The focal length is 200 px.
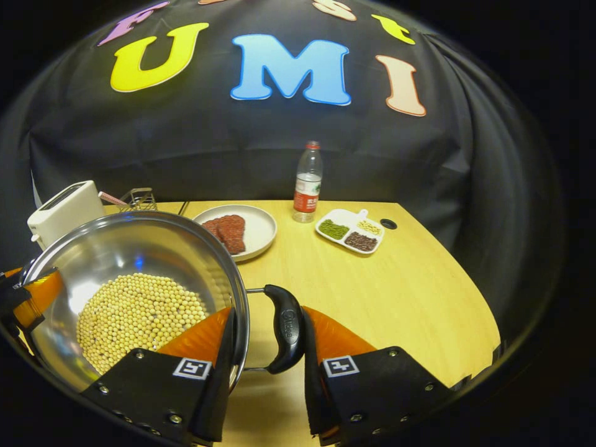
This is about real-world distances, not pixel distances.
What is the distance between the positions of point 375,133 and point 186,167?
59.4cm

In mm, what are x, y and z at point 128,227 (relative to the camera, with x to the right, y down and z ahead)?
(-199, 4, 173)

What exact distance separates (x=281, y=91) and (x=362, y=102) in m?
0.245

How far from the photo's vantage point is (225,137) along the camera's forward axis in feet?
1.575

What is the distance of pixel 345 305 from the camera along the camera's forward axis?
0.302 meters

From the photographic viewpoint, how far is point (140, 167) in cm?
43.8

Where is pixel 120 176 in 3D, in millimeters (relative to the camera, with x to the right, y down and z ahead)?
(-538, -176, 415)

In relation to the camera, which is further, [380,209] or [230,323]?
[380,209]

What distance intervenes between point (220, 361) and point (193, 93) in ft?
2.045

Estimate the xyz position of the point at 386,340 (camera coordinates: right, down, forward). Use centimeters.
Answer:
(15.0, 20.2, 23.8)

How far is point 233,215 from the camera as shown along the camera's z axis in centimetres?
45.9

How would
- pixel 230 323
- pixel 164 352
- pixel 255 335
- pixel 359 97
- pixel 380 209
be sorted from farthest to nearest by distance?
pixel 380 209, pixel 359 97, pixel 255 335, pixel 230 323, pixel 164 352

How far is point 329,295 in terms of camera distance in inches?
12.60

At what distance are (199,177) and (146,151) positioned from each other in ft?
0.651

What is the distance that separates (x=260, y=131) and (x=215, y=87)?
7.98 inches

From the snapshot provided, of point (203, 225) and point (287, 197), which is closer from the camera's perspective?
point (203, 225)

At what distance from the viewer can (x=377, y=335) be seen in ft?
0.813

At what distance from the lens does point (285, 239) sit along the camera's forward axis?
44.6 centimetres

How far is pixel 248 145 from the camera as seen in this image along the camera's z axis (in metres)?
0.509

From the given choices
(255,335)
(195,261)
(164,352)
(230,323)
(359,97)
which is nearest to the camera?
(164,352)

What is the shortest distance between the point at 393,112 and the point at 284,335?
707 millimetres

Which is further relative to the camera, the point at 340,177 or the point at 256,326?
the point at 340,177

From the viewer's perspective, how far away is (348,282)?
1.145 feet
